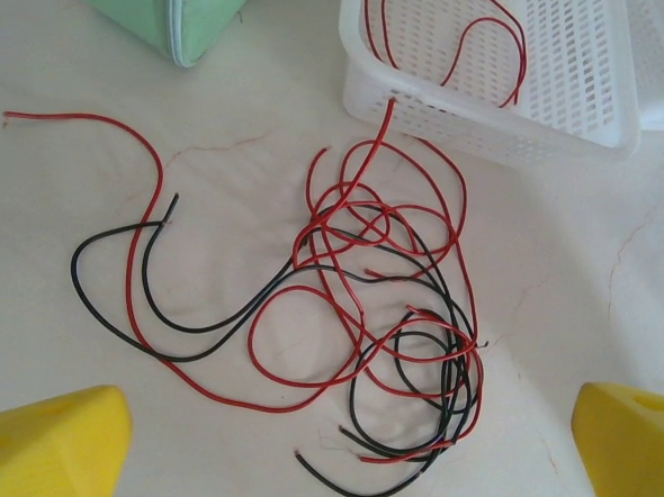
<question>Which object, the spot at pixel column 552, row 385 or the spot at pixel column 281, row 448, has more distance to the camera?</question>
<answer>the spot at pixel column 552, row 385</answer>
<question>depth of the spot at pixel column 339, row 97</question>
<answer>39.2 cm</answer>
<question>what depth is the spot at pixel column 464, row 422 at</question>
<answer>34.2 cm</answer>
<question>Taking depth into account, what's the distance between the spot at pixel column 464, row 422 and the spot at pixel column 406, row 136?</question>
<answer>24.9 cm</answer>
<question>How far off is the spot at pixel column 178, row 51 from whoever took this picture?</question>
<answer>30.9 cm</answer>
<question>I'm wondering how far the spot at pixel column 552, row 385 is from the spot at pixel column 178, row 51.</question>
<answer>40.5 cm</answer>
